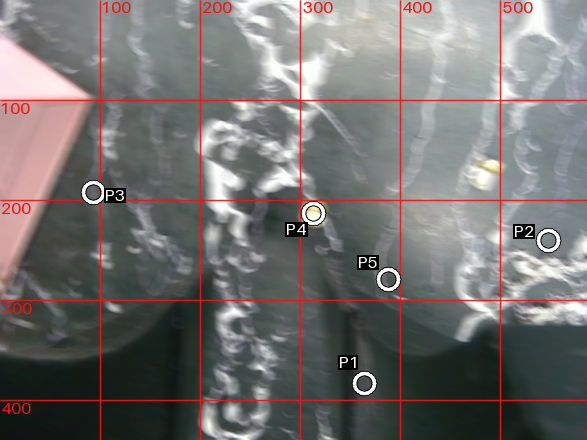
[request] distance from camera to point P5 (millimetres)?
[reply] Around 212 mm.
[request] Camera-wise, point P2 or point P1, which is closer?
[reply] Point P1.
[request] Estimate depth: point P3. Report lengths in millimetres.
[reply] Around 217 mm.
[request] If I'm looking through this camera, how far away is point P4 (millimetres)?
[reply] Around 201 mm.
